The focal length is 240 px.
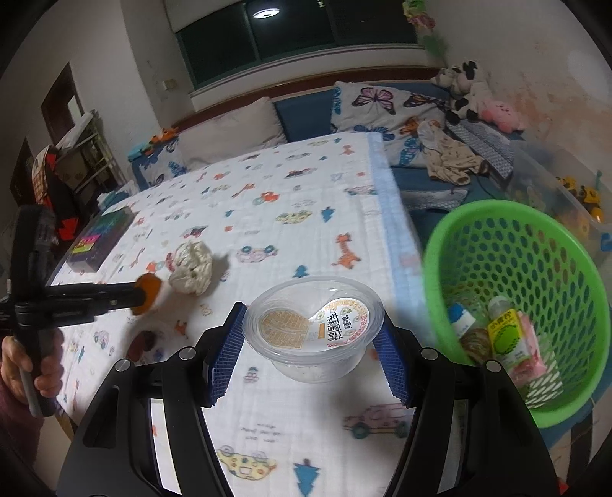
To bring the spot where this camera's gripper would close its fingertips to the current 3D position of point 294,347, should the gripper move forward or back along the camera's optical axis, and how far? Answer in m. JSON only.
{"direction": "back", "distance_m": 0.029}

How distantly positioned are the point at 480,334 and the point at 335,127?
3.634 feet

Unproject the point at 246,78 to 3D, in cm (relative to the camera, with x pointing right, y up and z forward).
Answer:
(-50.8, 138.7, 154.0)

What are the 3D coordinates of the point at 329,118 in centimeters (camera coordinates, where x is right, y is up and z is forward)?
(11.0, 66.8, 110.4)

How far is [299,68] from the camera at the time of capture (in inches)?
58.06

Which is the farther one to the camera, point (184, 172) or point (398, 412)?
point (184, 172)

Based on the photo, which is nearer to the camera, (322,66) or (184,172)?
(184,172)

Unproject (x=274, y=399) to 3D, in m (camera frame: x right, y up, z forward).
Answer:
(-0.026, -0.118, 0.153)

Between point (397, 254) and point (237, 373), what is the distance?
189 mm

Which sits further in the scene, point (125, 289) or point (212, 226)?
point (212, 226)

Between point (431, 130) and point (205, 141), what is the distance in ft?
3.758

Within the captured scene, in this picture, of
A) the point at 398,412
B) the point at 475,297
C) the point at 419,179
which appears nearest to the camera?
the point at 398,412

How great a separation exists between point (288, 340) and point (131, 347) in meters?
0.215

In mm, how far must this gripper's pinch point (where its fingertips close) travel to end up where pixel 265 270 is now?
137

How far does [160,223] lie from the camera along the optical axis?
1.406ft

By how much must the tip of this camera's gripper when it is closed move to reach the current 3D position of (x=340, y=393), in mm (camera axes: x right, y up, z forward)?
(22, -71, 18)

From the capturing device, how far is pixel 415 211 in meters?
0.711

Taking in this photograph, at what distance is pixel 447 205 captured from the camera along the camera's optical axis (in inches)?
25.82

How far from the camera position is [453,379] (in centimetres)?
5.7

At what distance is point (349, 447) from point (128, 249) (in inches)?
20.26

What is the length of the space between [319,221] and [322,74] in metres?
1.536

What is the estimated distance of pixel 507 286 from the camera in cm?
27.5

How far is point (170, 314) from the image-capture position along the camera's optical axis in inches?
9.41

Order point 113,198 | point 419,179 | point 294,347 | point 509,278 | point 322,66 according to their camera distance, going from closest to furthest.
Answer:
point 294,347
point 509,278
point 419,179
point 113,198
point 322,66

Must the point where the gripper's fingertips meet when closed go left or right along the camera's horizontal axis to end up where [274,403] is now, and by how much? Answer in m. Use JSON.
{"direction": "left", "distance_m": 0.027}

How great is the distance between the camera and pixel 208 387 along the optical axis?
0.210 feet

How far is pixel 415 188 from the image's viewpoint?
0.812 m
